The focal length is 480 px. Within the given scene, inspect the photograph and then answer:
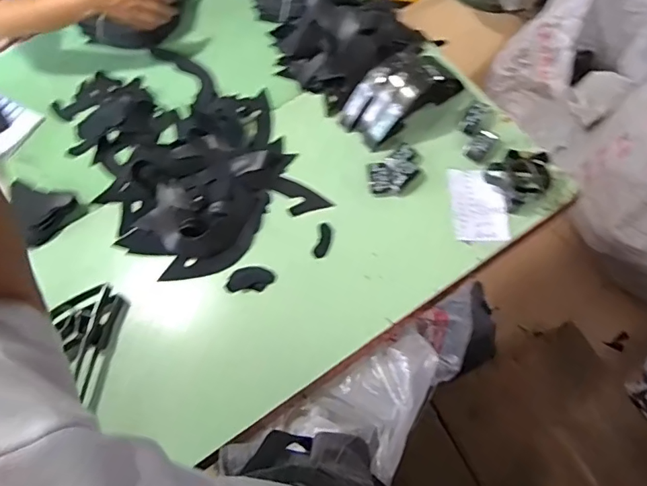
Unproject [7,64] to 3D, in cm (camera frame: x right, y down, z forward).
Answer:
(-71.4, -40.1, 107.9)

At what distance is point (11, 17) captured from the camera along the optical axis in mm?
948

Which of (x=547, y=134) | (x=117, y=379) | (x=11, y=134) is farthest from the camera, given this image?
(x=547, y=134)

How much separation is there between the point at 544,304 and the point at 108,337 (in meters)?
1.38

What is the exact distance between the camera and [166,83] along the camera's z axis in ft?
3.50

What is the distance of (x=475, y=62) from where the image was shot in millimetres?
1880

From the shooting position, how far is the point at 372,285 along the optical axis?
0.88 meters

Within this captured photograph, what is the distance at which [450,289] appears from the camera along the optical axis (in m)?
0.89

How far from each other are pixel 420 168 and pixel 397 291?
270 mm

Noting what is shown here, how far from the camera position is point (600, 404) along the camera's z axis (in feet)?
4.48

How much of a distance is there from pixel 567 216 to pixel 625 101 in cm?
38.0

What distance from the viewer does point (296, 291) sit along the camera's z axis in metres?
0.88

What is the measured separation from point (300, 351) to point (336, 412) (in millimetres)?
131

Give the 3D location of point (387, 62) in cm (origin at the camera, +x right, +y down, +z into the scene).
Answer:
(12.9, -36.0, 95.7)

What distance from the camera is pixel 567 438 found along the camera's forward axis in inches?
53.61

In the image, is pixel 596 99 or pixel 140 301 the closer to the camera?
pixel 140 301

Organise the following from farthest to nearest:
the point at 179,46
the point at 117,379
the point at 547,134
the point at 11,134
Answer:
the point at 547,134 → the point at 179,46 → the point at 11,134 → the point at 117,379

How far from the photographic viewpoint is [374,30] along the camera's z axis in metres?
1.01

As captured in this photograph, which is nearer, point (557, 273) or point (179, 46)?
point (179, 46)

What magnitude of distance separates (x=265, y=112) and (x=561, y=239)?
1.10 metres

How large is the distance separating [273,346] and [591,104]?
1.34 metres

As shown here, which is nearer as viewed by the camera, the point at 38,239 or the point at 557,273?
the point at 38,239

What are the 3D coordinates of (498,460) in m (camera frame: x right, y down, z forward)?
(0.509, 0.635, 1.395)
